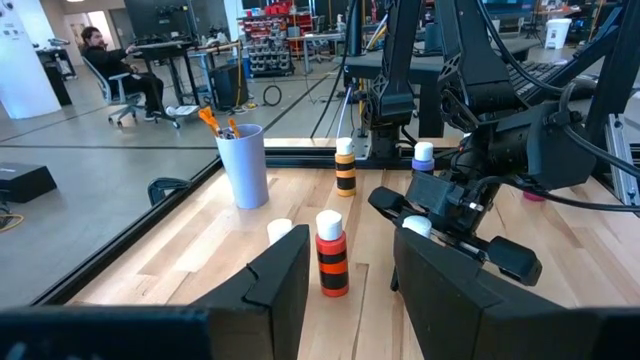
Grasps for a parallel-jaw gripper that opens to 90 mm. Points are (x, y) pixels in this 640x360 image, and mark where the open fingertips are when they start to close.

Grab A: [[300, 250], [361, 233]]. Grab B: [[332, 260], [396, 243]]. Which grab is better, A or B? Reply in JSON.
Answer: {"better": "A", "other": "misses"}

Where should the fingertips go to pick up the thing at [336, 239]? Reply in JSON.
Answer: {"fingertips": [[305, 244], [355, 239]]}

